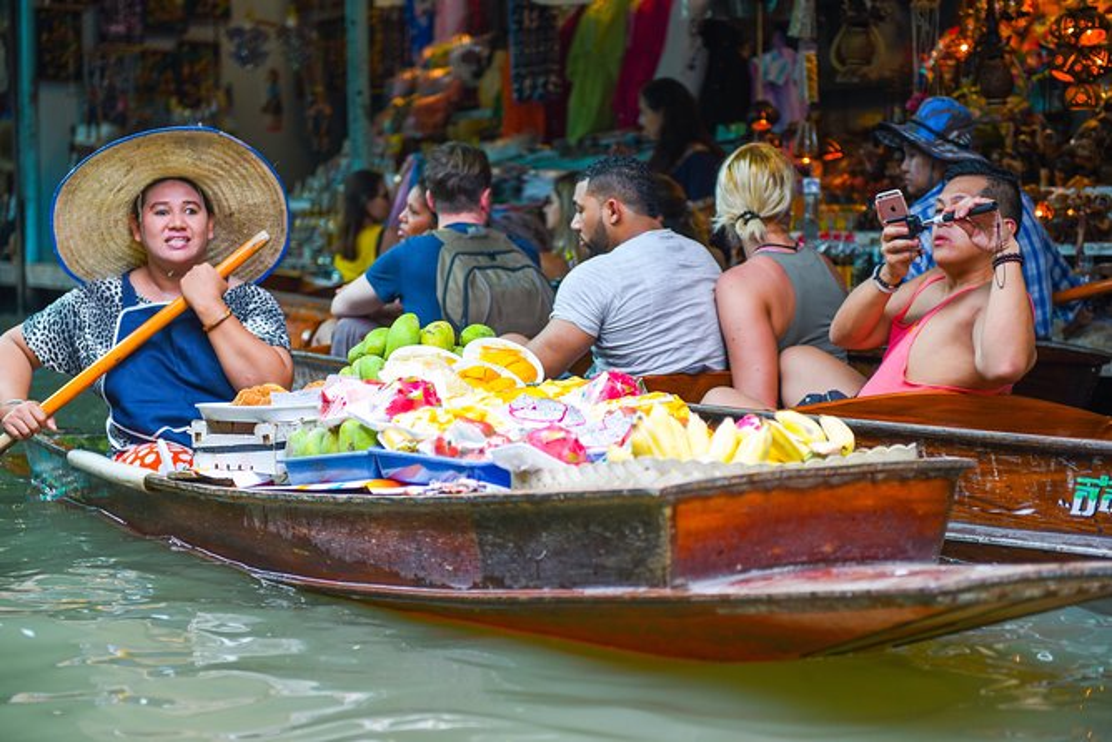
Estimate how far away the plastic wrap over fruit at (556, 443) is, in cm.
711.1
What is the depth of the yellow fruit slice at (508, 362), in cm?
885.7
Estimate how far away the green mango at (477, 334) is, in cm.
975.3
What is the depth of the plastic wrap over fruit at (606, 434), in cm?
727.9
